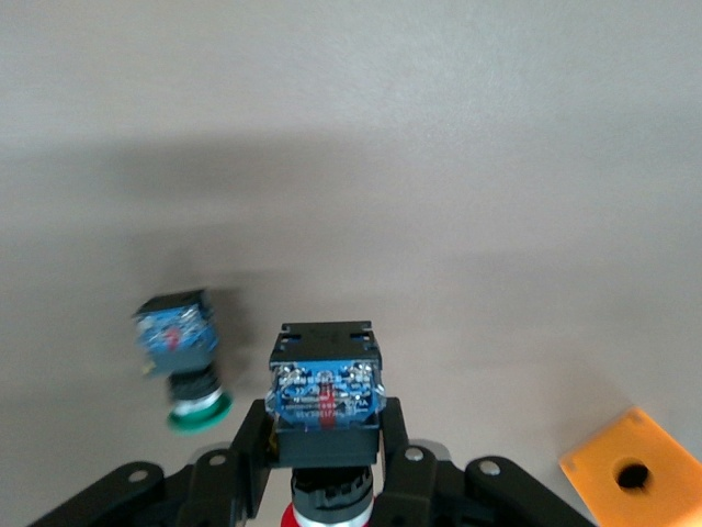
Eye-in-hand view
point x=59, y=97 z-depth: 0.22 m
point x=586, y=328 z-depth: 0.28 m
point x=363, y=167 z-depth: 0.24 m
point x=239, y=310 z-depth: 0.26 m
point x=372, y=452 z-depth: 0.13 m
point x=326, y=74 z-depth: 0.22 m
